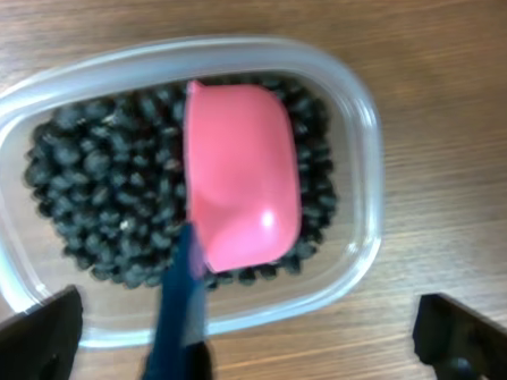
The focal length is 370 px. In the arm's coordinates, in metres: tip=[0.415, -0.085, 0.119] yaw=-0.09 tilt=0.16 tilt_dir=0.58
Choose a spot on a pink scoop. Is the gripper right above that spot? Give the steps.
Pink scoop: pixel (244, 205)
Where the gripper would land: (241, 238)
Error right in the picture ≈ 0.001 m
Error up in the picture ≈ 0.012 m
Picture right, in the arm's axes = (cos(yaw), sin(yaw)) = (cos(-0.09), sin(-0.09)) = (0.996, -0.090)
Picture up, in the arm's axes = (-sin(yaw), cos(yaw)) = (0.090, 0.996)
Move = error right × picture right + error up × picture up = 0.001 × (0.996, -0.090) + 0.012 × (0.090, 0.996) = (0.002, 0.012) m
New position = tip + move = (0.415, -0.085) + (0.002, 0.012) = (0.417, -0.073) m
Length of the move = √(0.002² + 0.012²) = 0.012 m
Lined up (within 0.02 m)? 0.012 < 0.02, so yes
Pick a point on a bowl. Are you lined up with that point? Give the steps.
Bowl: pixel (17, 239)
Where the gripper would land: (241, 238)
Error right in the picture ≈ -0.090 m
Error up in the picture ≈ -0.011 m
Picture right, in the arm's axes = (cos(yaw), sin(yaw)) = (cos(-0.09), sin(-0.09)) = (0.996, -0.090)
Picture up, in the arm's axes = (-sin(yaw), cos(yaw)) = (0.090, 0.996)
Move = error right × picture right + error up × picture up = -0.090 × (0.996, -0.090) + (-0.011) × (0.090, 0.996) = (-0.091, -0.003) m
New position = tip + move = (0.415, -0.085) + (-0.091, -0.003) = (0.324, -0.088) m
Length of the move = √((-0.091)² + (-0.003)²) = 0.091 m
Lined up (within 0.02 m)? 0.091 ≥ 0.02, so no
